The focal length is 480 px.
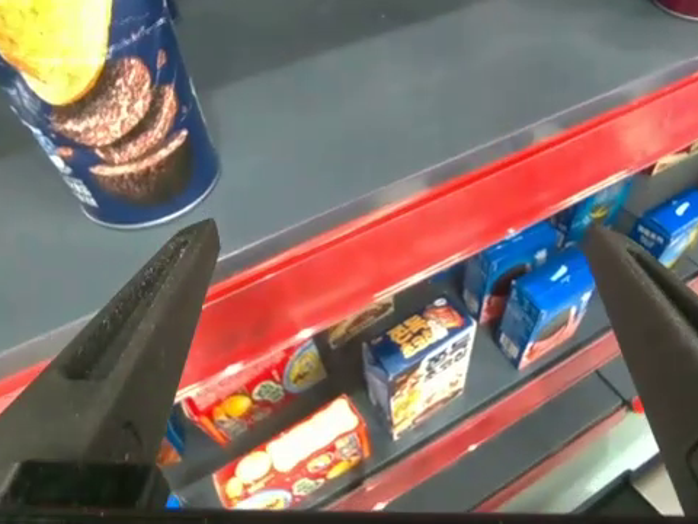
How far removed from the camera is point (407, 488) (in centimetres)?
58.5

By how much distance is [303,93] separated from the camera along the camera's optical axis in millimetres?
281

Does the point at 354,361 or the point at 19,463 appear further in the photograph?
the point at 354,361

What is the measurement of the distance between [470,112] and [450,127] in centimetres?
1.8

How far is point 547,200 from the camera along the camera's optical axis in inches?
10.11

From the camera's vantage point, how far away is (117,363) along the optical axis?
0.272 ft

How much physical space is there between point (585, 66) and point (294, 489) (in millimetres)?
452

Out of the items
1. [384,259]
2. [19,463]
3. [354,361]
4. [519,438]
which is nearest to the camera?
[19,463]

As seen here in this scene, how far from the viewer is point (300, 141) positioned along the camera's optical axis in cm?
25.2

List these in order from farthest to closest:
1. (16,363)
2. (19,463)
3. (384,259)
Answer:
1. (384,259)
2. (16,363)
3. (19,463)

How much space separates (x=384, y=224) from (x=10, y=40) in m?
0.149

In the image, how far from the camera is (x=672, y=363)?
3.49 inches

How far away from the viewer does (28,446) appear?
68mm

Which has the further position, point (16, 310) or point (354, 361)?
point (354, 361)

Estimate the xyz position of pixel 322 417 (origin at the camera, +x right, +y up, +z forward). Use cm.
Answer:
(-2.7, -15.7, 48.0)

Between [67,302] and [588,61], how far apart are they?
1.013 ft

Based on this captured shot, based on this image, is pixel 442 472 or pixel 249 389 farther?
pixel 442 472

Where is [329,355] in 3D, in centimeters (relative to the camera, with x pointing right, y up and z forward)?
(-2.4, -12.0, 61.1)

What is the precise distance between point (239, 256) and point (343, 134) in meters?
0.094

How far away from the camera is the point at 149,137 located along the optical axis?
0.627 ft

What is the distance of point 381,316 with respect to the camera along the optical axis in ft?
1.875

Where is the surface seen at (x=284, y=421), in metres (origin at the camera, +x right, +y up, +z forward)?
(-0.077, -0.193, 0.575)

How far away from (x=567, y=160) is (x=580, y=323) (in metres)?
0.462
